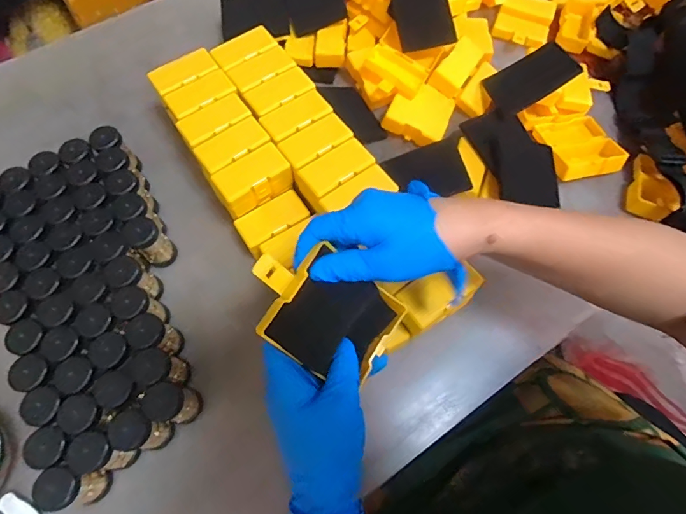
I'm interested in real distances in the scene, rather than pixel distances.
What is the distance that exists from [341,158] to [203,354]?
0.866ft

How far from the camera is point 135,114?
583 mm

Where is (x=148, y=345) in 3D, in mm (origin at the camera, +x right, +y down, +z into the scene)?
(-186, 85, 397)

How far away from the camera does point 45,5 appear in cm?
128.9

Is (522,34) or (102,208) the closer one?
(102,208)

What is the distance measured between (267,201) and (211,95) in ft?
0.49

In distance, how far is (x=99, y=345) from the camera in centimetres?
40.3

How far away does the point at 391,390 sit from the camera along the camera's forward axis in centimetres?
42.4

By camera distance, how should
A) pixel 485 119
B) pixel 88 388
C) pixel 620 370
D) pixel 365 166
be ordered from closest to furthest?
pixel 88 388 < pixel 365 166 < pixel 485 119 < pixel 620 370

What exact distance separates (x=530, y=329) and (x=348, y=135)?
0.30 metres

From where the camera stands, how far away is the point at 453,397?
436 millimetres

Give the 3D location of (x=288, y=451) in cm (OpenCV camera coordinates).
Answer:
(-3.7, 13.1, 28.1)

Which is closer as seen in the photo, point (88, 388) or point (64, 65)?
point (88, 388)

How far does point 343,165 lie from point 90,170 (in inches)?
11.43

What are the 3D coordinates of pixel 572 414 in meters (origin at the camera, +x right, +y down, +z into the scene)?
(0.237, 0.162, 0.428)

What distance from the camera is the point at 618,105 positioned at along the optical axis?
59.1 cm

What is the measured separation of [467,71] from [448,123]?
95 mm

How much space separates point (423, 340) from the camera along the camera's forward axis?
447 mm

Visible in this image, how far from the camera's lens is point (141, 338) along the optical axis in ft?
1.31

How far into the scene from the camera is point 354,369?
0.30 m

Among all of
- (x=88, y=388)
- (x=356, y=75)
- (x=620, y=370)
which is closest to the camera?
(x=88, y=388)

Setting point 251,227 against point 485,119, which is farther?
point 485,119

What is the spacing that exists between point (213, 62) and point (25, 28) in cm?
118.8
